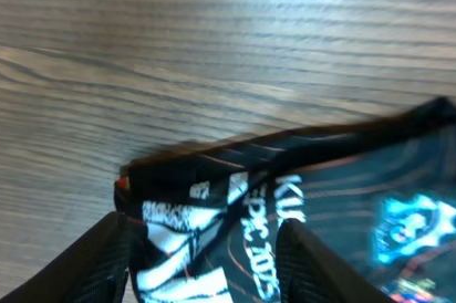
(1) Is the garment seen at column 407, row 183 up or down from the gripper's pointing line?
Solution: Down.
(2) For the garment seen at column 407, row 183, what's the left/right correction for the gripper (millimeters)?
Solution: Right by 107 mm.
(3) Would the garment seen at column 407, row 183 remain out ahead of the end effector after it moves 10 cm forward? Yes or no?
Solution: No.
